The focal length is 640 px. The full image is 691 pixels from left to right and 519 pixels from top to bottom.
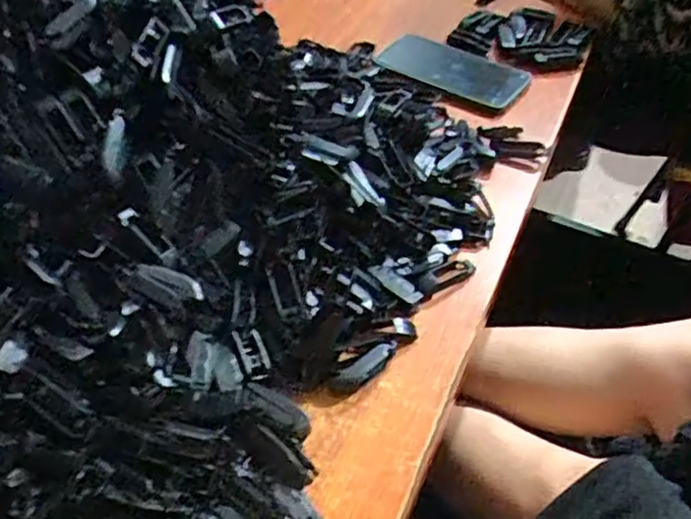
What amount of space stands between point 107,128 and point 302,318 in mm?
187

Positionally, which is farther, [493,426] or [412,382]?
[493,426]

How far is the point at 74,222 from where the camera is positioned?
0.421 metres

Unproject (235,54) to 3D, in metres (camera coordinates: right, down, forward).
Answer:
(-0.083, -0.156, 0.489)

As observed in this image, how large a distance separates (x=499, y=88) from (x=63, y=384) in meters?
0.519

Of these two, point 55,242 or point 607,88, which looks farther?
point 607,88

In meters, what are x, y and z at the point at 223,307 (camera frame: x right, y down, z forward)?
(-0.083, 0.032, 0.436)

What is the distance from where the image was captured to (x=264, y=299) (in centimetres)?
44.9

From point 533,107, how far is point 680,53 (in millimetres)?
235

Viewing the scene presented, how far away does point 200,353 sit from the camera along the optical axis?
0.424 m

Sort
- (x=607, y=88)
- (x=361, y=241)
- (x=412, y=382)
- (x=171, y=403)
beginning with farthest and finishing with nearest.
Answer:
(x=607, y=88) > (x=361, y=241) > (x=412, y=382) > (x=171, y=403)

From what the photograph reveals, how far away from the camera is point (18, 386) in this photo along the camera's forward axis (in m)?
0.377

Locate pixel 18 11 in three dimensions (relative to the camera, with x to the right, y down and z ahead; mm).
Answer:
(-234, -178, 460)

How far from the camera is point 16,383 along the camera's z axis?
37.8cm

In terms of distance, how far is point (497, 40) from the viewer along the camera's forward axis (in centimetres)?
75.4

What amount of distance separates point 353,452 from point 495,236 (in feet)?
0.757

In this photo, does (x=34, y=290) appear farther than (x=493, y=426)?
No

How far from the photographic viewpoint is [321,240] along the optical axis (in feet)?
1.584

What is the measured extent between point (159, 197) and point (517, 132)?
369 millimetres

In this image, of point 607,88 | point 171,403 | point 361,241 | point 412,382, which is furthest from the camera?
point 607,88

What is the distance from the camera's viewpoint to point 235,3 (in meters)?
0.522

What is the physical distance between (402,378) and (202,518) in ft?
0.536

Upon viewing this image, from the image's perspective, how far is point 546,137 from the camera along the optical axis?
0.638 meters
